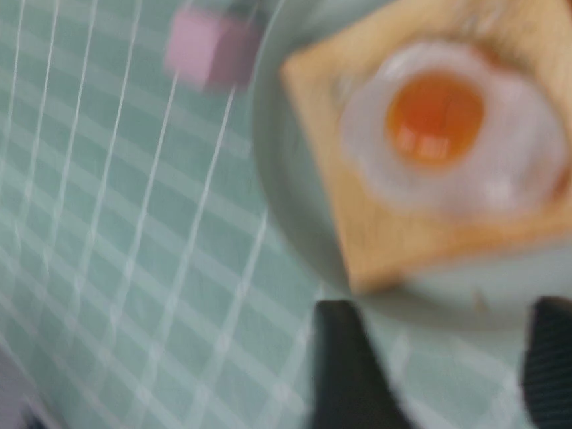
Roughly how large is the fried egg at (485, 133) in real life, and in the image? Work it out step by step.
Real size ~ 8.2 cm
Opposite edges: (343, 111), (568, 147)
Apparent size = sqrt((568 - 343)**2 + (147 - 111)**2) = 228 px
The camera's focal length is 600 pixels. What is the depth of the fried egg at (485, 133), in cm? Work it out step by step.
Distance from the camera = focal length * real size / apparent size = 600 * 8.2 / 228 = 21.6 cm
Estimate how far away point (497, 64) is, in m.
0.204
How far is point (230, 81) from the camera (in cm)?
31.2
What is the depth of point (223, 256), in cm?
34.5
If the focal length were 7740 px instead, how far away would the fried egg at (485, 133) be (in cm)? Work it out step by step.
Distance from the camera = focal length * real size / apparent size = 7740 * 8.2 / 228 = 278.4 cm
